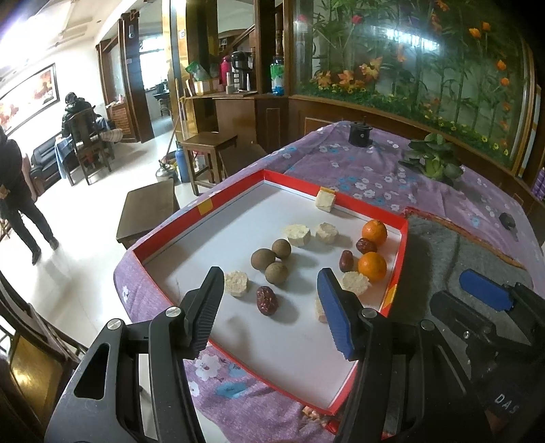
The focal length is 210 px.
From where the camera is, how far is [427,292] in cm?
19.3

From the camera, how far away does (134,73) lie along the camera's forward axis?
2.172 metres

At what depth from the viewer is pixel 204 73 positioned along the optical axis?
4.901 feet

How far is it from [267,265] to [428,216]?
295 mm

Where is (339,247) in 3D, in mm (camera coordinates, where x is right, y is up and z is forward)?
(86, -31, 248)

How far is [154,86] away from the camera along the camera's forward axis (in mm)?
3140

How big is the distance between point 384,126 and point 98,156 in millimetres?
3587

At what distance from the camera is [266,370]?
0.142m

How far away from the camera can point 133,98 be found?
2435 mm

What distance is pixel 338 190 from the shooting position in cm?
36.3

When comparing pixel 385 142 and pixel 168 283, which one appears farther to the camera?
pixel 385 142

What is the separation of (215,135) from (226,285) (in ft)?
4.875

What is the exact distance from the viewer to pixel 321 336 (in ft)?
0.538

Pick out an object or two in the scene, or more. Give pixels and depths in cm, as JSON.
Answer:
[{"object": "red-rimmed white tray", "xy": [306, 363], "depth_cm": 14.5}]

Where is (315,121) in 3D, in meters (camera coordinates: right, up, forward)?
(0.332, 0.725, 1.357)

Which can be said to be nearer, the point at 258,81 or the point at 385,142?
the point at 385,142

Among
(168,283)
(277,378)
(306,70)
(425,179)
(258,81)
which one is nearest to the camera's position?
(277,378)

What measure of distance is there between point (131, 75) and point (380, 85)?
11.310ft
